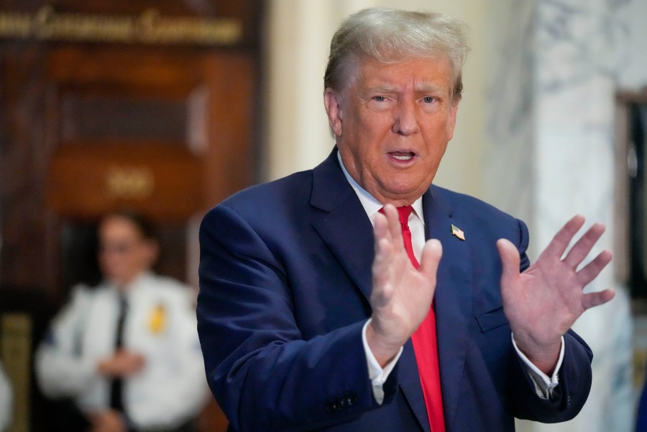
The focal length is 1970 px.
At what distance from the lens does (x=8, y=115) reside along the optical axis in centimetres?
992

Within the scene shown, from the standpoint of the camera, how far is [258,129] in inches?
404

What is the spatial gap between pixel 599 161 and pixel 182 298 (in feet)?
10.4

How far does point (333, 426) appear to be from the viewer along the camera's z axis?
353 cm

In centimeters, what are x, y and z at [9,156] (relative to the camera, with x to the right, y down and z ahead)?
(-157, -30, 989)

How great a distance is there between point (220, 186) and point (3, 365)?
57.8 inches

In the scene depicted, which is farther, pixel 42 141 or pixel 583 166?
pixel 42 141

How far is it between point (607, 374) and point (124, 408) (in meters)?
2.92

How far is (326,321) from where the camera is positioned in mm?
3637

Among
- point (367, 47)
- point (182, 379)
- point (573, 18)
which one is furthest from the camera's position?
point (182, 379)

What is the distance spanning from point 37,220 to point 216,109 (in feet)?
3.58

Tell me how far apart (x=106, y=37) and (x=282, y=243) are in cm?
641

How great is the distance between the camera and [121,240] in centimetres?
956

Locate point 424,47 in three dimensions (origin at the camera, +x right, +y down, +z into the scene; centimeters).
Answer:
(19, -32, 374)

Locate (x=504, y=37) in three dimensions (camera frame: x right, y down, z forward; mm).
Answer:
(677, -668, 7379)

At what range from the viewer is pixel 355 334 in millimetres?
3211

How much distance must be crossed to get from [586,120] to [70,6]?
12.6ft

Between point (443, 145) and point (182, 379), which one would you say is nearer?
point (443, 145)

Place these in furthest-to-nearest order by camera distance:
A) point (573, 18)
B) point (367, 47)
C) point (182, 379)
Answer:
point (182, 379)
point (573, 18)
point (367, 47)

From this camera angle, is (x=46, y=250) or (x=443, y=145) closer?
(x=443, y=145)

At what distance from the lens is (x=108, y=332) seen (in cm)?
923

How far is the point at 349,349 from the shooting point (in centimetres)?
320

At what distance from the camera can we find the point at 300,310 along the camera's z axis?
364 centimetres
